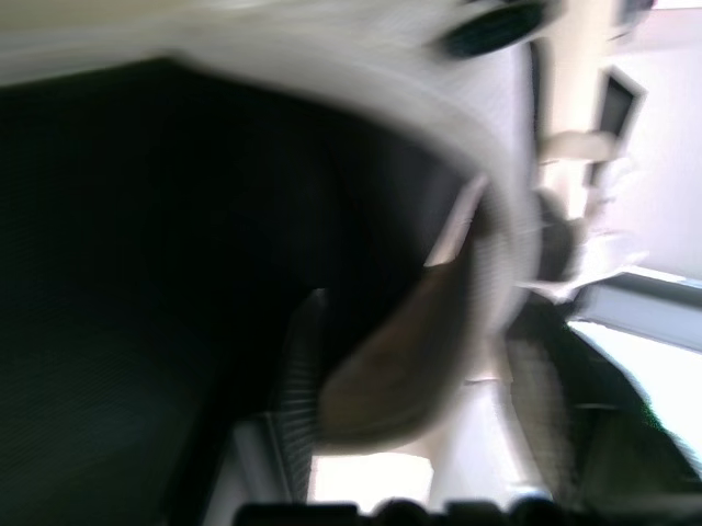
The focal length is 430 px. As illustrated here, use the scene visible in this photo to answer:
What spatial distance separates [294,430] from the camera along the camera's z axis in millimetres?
64

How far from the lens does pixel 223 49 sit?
6.2 cm

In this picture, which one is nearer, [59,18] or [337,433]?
[59,18]

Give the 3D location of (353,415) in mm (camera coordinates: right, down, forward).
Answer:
(1, 31, 89)

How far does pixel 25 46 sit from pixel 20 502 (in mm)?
93

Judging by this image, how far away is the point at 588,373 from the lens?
67 mm

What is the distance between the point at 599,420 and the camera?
0.061 metres

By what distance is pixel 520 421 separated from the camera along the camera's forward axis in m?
0.077

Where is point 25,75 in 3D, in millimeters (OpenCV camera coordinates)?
(-42, -25, 56)

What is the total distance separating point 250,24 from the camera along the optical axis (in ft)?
0.198

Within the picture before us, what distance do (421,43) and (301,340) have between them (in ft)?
0.164

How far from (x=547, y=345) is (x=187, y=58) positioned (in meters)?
0.074

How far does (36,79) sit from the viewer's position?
0.186 ft

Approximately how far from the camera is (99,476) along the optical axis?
0.072 metres

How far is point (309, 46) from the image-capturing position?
0.204 ft

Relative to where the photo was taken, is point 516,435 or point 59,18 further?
point 516,435

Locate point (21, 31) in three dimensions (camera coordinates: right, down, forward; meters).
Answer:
(-0.049, -0.035, 0.064)

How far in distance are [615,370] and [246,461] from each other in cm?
5.7

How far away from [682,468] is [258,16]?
80 millimetres

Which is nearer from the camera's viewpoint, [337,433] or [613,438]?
[613,438]

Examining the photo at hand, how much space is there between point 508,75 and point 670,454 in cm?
6.1
